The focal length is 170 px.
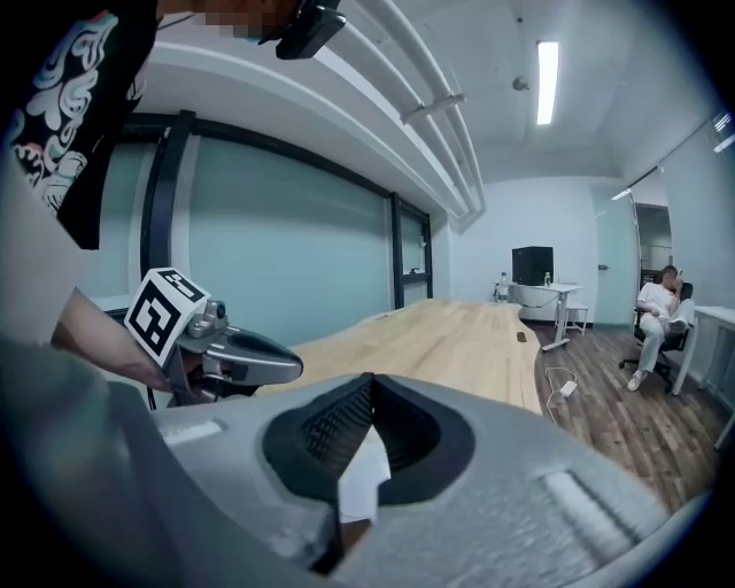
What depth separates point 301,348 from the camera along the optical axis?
59.7cm

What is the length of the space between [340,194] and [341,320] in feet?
3.171

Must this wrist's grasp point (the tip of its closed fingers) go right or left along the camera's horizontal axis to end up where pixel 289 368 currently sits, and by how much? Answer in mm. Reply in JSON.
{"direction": "left", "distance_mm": 81}

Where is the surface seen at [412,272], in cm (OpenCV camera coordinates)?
(51.6, -22.0, 212.2)

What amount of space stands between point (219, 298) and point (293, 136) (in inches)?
37.48

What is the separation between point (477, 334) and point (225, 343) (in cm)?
75.0

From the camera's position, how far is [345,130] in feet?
2.469

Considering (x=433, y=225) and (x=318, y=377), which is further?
(x=433, y=225)

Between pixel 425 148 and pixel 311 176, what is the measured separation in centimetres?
107.8

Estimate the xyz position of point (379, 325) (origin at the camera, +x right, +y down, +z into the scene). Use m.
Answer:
(0.040, 0.173, 0.838)

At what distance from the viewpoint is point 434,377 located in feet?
1.273

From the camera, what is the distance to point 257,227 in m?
0.796

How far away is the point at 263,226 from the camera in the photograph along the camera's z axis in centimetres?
81.8

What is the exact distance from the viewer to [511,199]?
7.657ft

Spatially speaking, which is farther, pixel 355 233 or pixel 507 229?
pixel 507 229

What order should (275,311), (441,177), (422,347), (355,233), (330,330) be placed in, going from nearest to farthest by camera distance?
(422,347), (275,311), (330,330), (355,233), (441,177)

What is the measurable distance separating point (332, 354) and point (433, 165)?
191.3cm

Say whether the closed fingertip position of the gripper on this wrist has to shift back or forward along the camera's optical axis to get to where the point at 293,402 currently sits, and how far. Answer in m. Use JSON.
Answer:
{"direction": "back", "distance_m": 0.046}

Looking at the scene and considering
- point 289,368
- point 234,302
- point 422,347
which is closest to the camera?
point 289,368

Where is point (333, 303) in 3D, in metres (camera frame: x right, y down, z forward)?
(-0.272, 0.096, 1.224)

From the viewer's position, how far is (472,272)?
9.625ft

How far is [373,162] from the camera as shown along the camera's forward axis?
1.098 meters

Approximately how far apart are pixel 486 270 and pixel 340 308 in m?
2.782

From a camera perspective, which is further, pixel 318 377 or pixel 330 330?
pixel 330 330

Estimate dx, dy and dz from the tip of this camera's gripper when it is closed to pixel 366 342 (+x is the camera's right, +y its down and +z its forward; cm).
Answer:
(-1.0, 14.3, 52.5)

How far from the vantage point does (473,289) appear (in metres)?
2.942

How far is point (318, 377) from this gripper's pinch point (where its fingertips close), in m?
0.376
